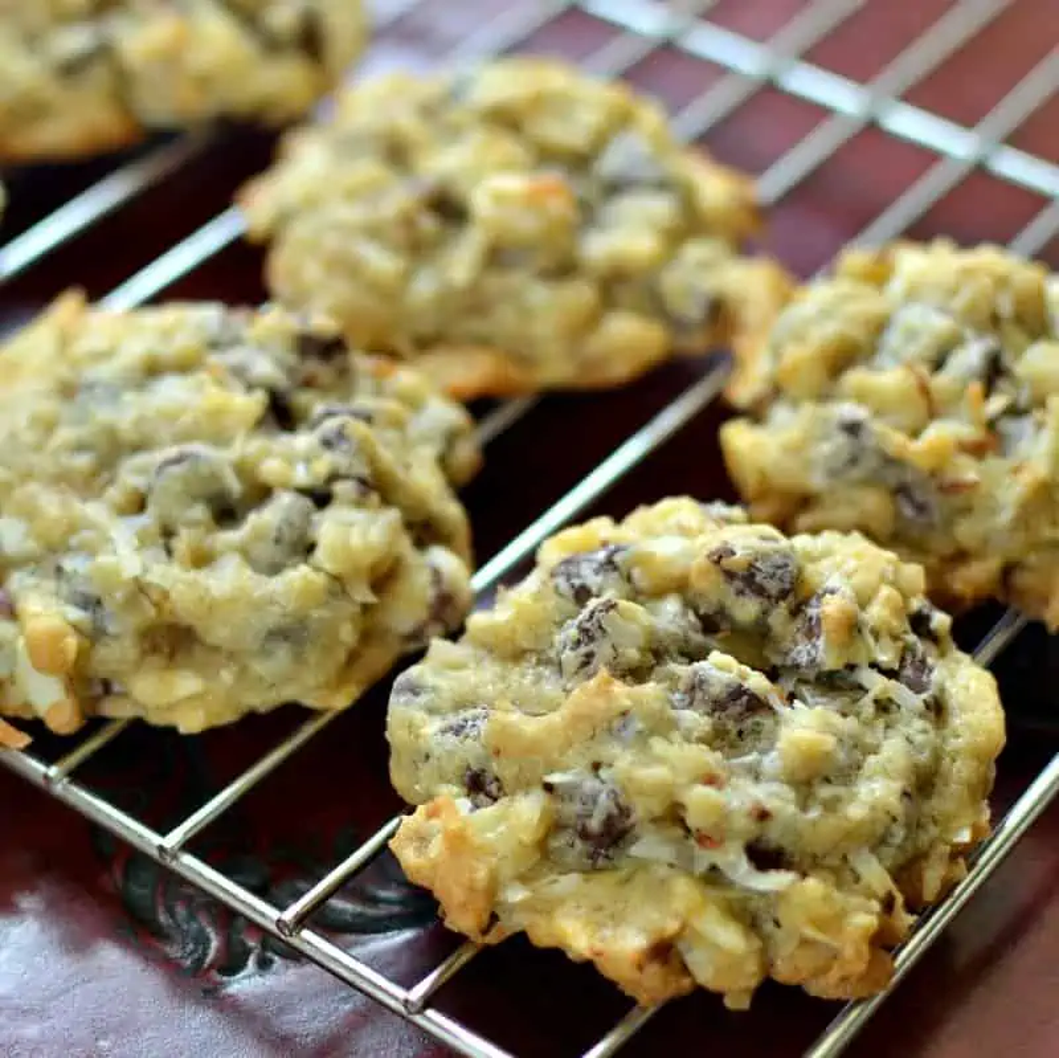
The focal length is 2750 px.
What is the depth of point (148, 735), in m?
0.328
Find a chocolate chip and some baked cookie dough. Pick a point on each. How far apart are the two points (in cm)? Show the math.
Chocolate chip: at (757, 571), depth ≈ 30.4 cm
Baked cookie dough: at (700, 754), depth ≈ 28.7 cm
Difference in the image plane ≈ 2.0 cm
Depth difference = 30.4 - 28.7 = 1.7 cm
Distance = √(difference in the image plane² + depth difference²) = √(2.0² + 1.7²) = 2.6 cm
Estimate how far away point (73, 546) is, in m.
0.318
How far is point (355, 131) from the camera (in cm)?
38.4
